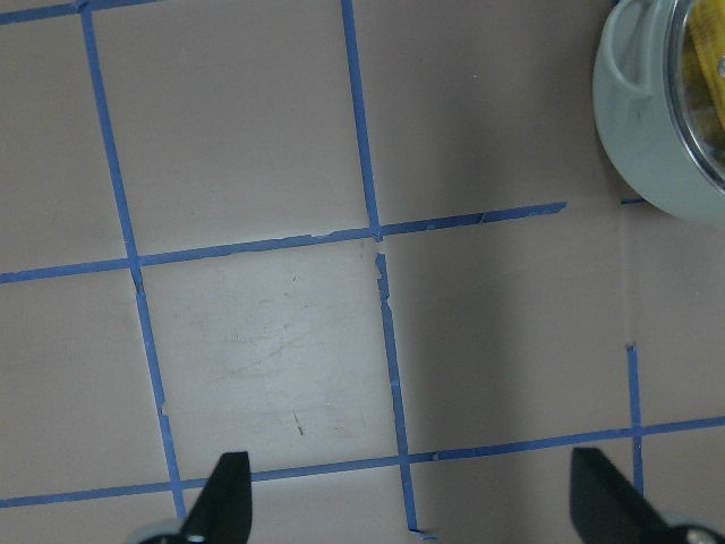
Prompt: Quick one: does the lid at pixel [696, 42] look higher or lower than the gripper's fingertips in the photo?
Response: higher

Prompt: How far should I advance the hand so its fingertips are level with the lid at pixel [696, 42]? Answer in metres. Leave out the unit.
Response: 0.275

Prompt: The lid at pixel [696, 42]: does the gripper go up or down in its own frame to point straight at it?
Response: up

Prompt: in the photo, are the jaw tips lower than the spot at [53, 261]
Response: yes

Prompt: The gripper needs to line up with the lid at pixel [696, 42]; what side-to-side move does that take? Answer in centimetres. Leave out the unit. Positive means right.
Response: 24.4

